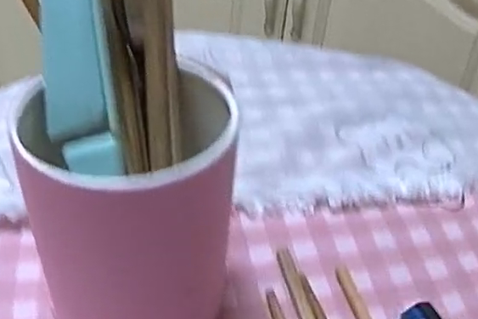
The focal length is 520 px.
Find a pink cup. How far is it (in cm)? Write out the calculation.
Location: (132, 250)
Opposite edges: (32, 231), (231, 206)
Size in pixels = √((231 - 32)² + (231 - 206)²) = 201 px
True size ≈ 7.1 cm
Distance = focal length · true size / size in pixels = 520 · 7.1 / 201 = 18.4 cm
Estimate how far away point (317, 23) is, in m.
0.815
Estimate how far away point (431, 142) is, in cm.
34.6
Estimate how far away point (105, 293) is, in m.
0.183
